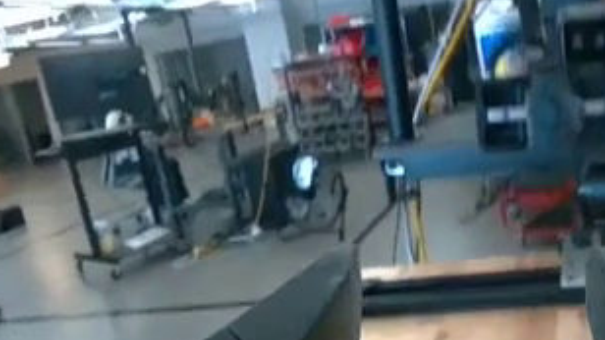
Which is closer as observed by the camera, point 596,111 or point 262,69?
point 596,111

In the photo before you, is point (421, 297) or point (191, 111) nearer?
point (421, 297)

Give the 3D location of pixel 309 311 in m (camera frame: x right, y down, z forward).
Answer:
(0.001, 0.018, 0.081)

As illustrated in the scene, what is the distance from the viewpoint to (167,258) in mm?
4457

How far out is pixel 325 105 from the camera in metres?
4.268

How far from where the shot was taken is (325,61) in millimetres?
4223

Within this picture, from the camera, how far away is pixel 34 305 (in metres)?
4.108

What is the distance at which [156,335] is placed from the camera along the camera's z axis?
324.4cm

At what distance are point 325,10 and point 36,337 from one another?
8.965 ft

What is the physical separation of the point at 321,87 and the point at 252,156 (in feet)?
2.090

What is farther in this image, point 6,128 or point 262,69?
point 6,128

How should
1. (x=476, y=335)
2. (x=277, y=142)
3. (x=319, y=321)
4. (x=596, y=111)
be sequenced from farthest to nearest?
(x=277, y=142), (x=476, y=335), (x=596, y=111), (x=319, y=321)

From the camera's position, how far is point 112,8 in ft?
16.489

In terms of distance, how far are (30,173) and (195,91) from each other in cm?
150.0

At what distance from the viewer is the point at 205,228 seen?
4.440 m

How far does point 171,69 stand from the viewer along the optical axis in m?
4.839

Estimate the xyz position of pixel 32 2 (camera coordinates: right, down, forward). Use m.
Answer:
(-1.965, -1.244, 5.123)

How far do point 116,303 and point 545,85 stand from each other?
3616 millimetres

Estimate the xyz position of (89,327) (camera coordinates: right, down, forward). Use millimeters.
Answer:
(-1083, 818, 3564)

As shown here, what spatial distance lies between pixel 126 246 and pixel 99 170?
20.33 inches

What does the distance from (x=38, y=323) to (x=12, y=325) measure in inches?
6.61

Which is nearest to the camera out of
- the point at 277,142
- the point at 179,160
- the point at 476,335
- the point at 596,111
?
the point at 596,111

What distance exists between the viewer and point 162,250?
4.442 meters
